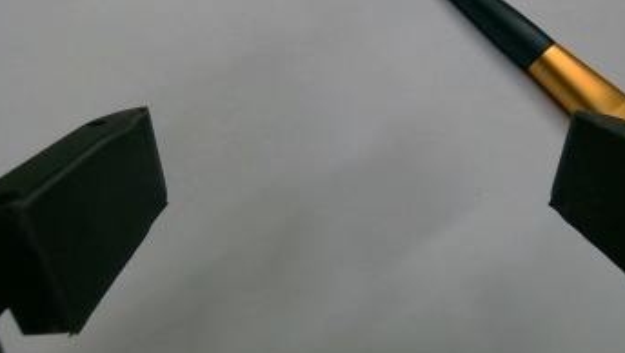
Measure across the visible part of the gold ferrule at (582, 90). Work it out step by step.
True size ~ 1.9 cm
Opposite edges: (568, 110), (595, 74)
Size in pixels = sqrt((595 - 568)**2 + (110 - 74)**2) = 45 px
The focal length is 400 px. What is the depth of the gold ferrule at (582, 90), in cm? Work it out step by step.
Depth = focal length * true size / size in pixels = 400 * 1.9 / 45 = 16.9 cm
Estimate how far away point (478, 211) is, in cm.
16.1
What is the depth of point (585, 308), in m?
0.150
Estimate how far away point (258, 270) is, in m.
0.142
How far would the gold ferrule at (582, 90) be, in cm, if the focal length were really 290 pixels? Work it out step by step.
Depth = focal length * true size / size in pixels = 290 * 1.9 / 45 = 12.2 cm
